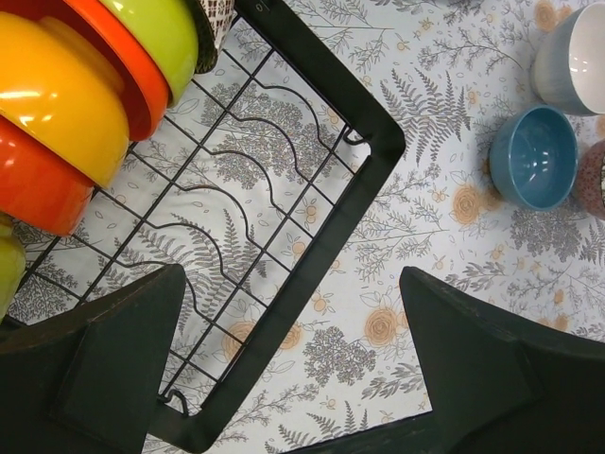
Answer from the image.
Query: Is the camera more than 0.9 meters away from the point at <548, 126>?
Result: nope
Query: From the camera, how far is the point at <475, 305> (m)?
Result: Roughly 0.100 meters.
Query: How far is the point at <293, 68> from me, looking through this camera (m)?
Result: 0.310 meters or so.
Query: Distance from camera: which is greater, the point at <106, 417> or the point at <345, 130>?
Result: The point at <345, 130> is deeper.
Query: Is the point at <356, 350> less than 0.72 meters out from the lens?
Result: yep
Query: Please estimate how far the point at <548, 126> lies from the point at <356, 350>. In m, please.
Result: They're about 0.338 meters apart.
